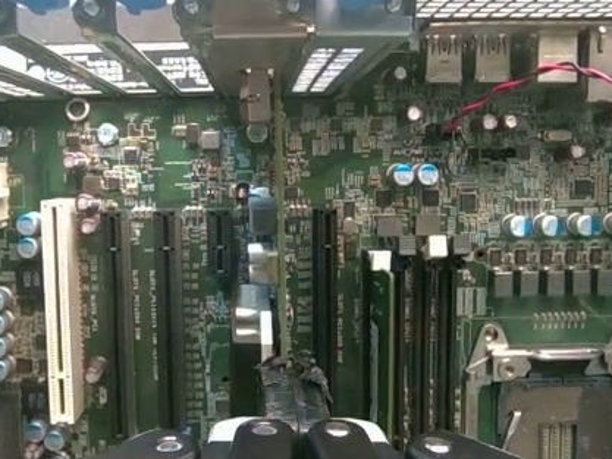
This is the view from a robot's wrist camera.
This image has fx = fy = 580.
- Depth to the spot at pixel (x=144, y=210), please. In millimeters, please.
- About 224 mm.
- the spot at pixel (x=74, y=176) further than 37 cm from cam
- Nope
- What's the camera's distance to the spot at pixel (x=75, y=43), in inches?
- Somewhere near 4.8 in.
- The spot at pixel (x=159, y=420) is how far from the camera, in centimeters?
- I'd estimate 23.2 cm.
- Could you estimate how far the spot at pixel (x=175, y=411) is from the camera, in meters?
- The spot at pixel (x=175, y=411) sits about 0.232 m away.
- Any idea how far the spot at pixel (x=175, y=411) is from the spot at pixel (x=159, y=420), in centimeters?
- Around 0.7 cm, point to point.
